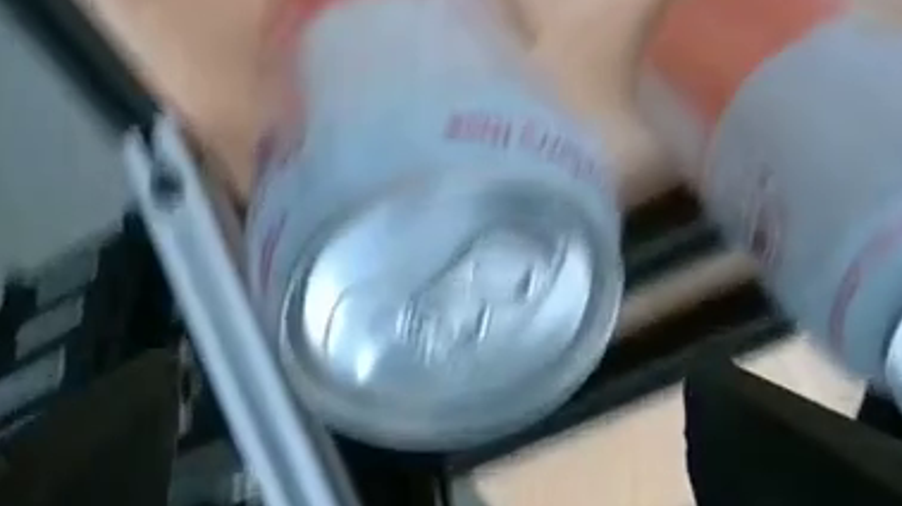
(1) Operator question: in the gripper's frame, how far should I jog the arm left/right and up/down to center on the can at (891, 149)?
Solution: 8.9 centimetres to the right and 2.4 centimetres up
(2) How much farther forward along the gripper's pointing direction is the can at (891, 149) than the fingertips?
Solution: 4.8 centimetres
